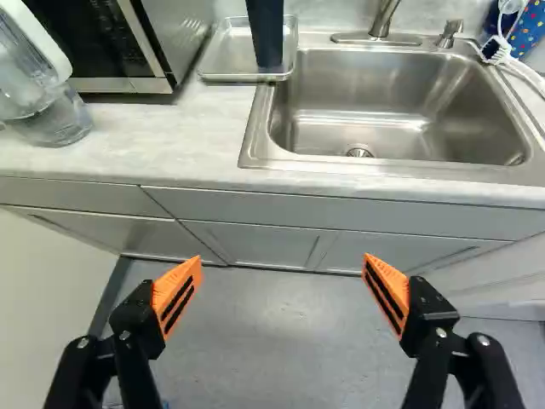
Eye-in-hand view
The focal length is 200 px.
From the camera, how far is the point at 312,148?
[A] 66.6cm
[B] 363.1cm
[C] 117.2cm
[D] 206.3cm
[A] 66.6cm
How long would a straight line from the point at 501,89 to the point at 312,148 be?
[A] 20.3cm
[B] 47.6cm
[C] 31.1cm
[B] 47.6cm
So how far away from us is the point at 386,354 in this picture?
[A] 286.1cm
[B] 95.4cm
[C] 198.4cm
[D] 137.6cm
[B] 95.4cm
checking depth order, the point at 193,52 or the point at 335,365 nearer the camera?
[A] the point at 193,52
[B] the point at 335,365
[A] the point at 193,52
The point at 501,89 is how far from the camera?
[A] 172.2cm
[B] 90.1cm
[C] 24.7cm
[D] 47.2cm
[D] 47.2cm
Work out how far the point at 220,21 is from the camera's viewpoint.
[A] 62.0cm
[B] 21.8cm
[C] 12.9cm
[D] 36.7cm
[A] 62.0cm
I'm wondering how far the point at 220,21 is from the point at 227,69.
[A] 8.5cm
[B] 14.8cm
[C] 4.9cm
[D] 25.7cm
[D] 25.7cm
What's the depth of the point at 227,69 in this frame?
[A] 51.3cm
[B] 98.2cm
[A] 51.3cm
